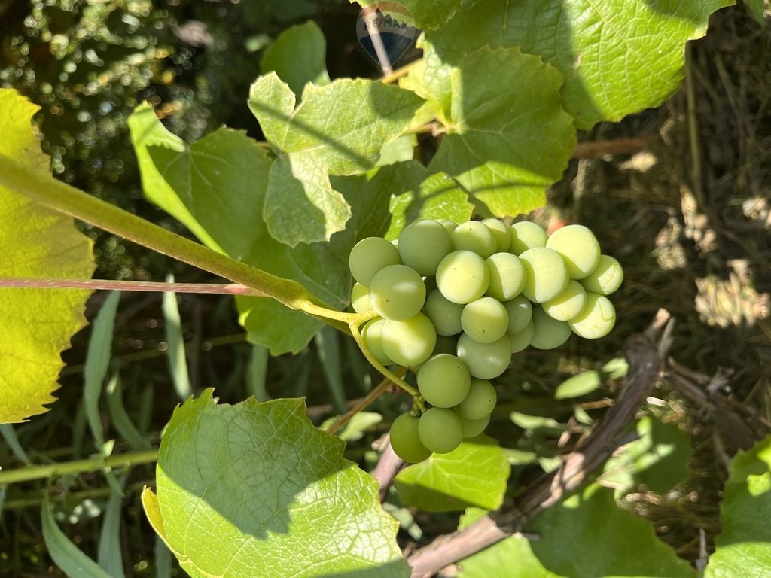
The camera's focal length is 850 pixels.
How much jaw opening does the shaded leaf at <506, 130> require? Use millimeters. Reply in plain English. The true width of the shaded leaf at <506, 130> is 58 mm.
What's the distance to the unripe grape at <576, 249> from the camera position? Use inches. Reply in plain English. The range from the camera to the unripe grape at <576, 249> is 9.0 in.
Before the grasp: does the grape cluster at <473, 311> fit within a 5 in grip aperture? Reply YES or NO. YES.
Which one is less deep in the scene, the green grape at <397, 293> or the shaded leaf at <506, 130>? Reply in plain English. From the camera's viewpoint, the closer of the green grape at <397, 293> and the shaded leaf at <506, 130> is the green grape.
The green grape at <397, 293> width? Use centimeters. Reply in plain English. The width across the green grape at <397, 293> works out to 1.4 cm.
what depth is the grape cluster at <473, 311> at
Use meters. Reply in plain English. The distance from the camera to the grape cluster at <473, 311> is 0.220 m.
